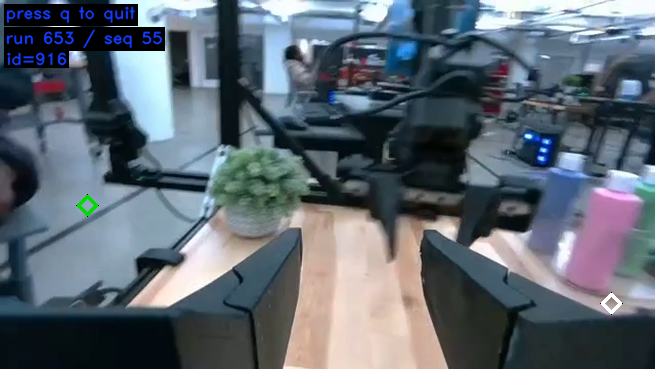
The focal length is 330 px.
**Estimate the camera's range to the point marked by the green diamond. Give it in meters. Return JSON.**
{"answer_m": 2.447}

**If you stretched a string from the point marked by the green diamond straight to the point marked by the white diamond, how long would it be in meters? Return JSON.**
{"answer_m": 2.953}

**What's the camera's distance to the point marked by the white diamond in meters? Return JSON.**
{"answer_m": 0.440}

